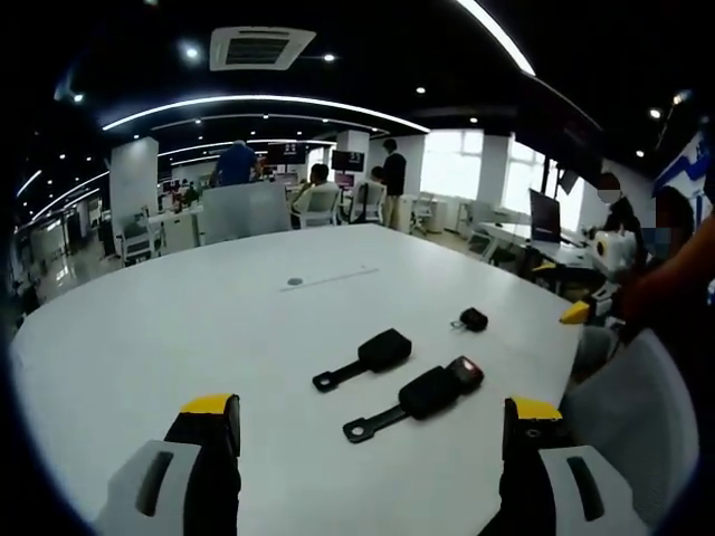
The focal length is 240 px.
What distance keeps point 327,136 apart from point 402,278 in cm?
665.5

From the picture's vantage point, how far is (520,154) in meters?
3.16

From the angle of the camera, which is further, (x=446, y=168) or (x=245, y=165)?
(x=446, y=168)

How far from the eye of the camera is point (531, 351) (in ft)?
1.21

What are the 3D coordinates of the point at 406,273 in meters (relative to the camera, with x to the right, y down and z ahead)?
(0.109, -0.039, 0.678)

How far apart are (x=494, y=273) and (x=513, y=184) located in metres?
3.93

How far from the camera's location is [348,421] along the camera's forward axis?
0.25 m

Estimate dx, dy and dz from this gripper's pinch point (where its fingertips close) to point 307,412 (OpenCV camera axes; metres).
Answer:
(-0.078, 0.096, 0.139)

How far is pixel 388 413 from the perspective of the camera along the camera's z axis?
0.845 ft

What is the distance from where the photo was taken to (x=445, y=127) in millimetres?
4194

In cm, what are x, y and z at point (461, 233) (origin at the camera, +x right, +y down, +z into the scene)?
(187.7, -105.9, 441.1)

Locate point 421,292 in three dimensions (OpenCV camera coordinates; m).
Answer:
(0.131, 0.013, 0.573)

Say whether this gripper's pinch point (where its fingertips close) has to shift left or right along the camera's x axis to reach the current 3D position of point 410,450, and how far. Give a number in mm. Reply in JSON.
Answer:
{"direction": "right", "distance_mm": 43}

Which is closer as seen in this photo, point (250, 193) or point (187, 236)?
point (250, 193)

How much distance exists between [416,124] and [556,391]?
559.2 cm

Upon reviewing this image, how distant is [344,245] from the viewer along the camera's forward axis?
2.946 feet

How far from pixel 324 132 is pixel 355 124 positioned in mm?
1255

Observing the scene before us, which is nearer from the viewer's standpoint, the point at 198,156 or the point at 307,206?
the point at 307,206

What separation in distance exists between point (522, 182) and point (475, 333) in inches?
169.59

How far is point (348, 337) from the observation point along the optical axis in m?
0.40

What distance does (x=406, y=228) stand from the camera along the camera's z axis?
12.565 feet

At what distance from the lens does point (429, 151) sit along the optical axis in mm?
4685

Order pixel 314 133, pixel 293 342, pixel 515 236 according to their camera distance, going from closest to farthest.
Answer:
pixel 293 342 → pixel 515 236 → pixel 314 133

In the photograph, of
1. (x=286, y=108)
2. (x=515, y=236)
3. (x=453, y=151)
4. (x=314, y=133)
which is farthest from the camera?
(x=314, y=133)

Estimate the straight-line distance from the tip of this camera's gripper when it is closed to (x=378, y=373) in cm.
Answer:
22.1

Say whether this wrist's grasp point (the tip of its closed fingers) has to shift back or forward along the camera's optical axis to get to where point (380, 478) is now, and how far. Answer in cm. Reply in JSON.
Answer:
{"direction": "forward", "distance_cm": 6.7}

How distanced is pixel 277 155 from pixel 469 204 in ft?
11.58
